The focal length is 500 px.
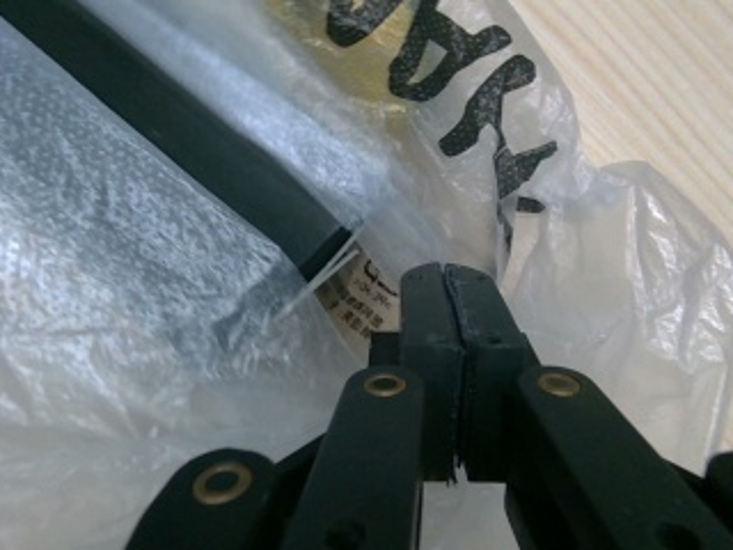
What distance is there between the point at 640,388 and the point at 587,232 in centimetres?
4.7

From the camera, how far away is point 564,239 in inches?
5.67

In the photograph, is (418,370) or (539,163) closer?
(418,370)

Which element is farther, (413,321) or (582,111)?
(582,111)

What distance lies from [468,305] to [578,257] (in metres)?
0.072

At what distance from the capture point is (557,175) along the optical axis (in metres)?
0.147

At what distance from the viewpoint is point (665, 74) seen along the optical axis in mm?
168

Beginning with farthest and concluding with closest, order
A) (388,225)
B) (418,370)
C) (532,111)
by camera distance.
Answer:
(532,111) > (388,225) > (418,370)

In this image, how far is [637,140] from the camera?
0.163 m

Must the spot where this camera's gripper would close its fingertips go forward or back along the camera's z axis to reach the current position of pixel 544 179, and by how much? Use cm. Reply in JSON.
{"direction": "forward", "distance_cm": 3.2}

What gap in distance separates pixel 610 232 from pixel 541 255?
0.023m

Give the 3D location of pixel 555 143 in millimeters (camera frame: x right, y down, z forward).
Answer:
(58, -40, 149)

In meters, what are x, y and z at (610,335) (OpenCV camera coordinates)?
(0.069, 0.017, 0.137)

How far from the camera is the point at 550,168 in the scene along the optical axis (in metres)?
0.145

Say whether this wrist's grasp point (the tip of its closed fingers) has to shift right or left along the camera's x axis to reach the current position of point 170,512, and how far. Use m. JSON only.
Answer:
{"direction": "left", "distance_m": 0.036}

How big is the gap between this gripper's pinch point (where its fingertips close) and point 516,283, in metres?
0.039

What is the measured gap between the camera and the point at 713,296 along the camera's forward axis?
5.71 inches

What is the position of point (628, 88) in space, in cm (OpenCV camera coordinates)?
(9.1, -6.5, 16.6)

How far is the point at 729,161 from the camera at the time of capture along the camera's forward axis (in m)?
0.165

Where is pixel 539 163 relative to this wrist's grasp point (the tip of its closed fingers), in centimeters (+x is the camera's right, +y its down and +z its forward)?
(3.5, -3.9, 3.1)

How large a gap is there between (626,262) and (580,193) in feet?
0.081

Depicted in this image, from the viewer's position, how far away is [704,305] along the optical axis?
0.469ft

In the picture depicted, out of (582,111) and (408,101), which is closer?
(408,101)

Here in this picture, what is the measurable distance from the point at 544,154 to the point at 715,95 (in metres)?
0.081

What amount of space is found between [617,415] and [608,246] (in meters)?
0.094

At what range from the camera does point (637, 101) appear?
0.542 feet

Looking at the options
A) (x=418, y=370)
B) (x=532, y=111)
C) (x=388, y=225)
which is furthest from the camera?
(x=532, y=111)
